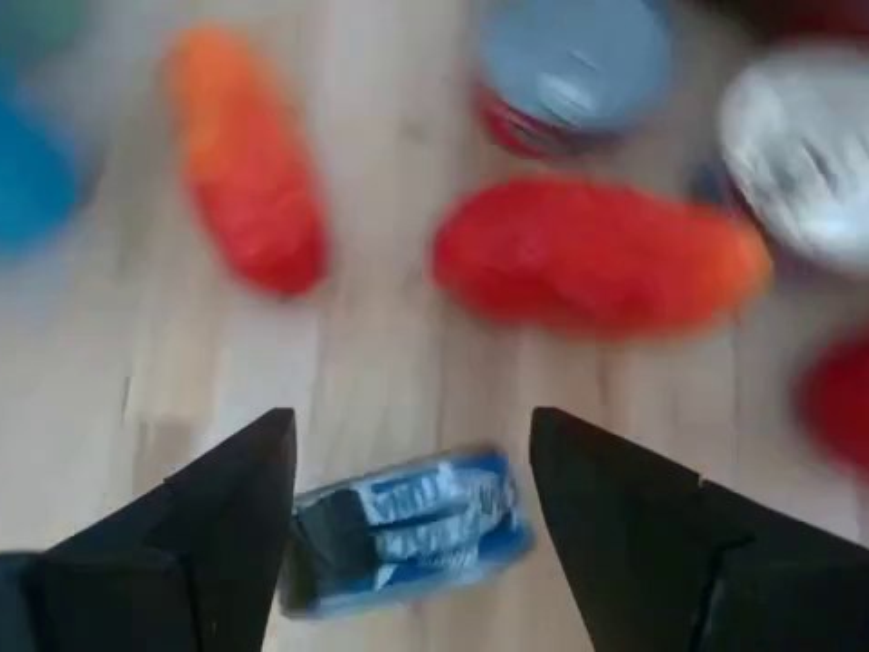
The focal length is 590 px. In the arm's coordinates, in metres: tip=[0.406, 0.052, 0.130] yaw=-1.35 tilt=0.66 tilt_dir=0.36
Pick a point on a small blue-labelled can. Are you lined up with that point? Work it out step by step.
Small blue-labelled can: at (410, 517)
Where the gripper would land if lowered vertically: (428, 460)
Error right in the picture ≈ -0.005 m
Error up in the picture ≈ -0.015 m
Picture right, in the arm's axes = (cos(yaw), sin(yaw)) = (cos(-1.35), sin(-1.35)) = (0.219, -0.976)
Picture up, in the arm's axes = (-sin(yaw), cos(yaw)) = (0.976, 0.219)
Move = error right × picture right + error up × picture up = -0.005 × (0.219, -0.976) + (-0.015) × (0.976, 0.219) = (-0.016, 0.002) m
Goal = tip + move = (0.406, 0.052) + (-0.016, 0.002) = (0.390, 0.054) m
Length of the move = √((-0.016)² + 0.002²) = 0.016 m
Lined up (within 0.02 m)? 0.016 < 0.02, so yes
